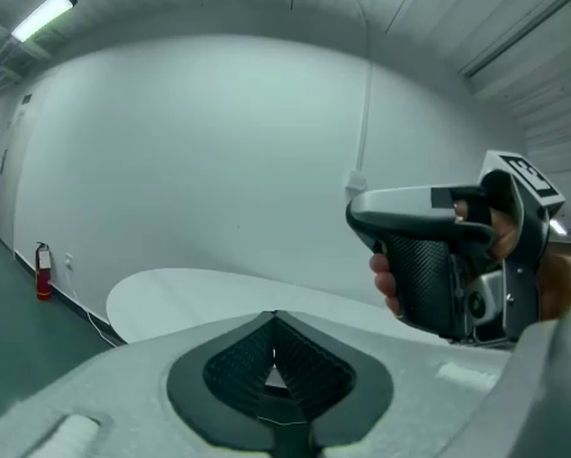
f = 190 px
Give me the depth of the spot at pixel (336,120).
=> 34.8 inches
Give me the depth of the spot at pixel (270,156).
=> 34.8 inches
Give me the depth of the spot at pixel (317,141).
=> 34.9 inches
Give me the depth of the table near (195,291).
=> 22.9 inches
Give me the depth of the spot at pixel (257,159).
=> 34.8 inches
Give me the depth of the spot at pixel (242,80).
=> 33.8 inches
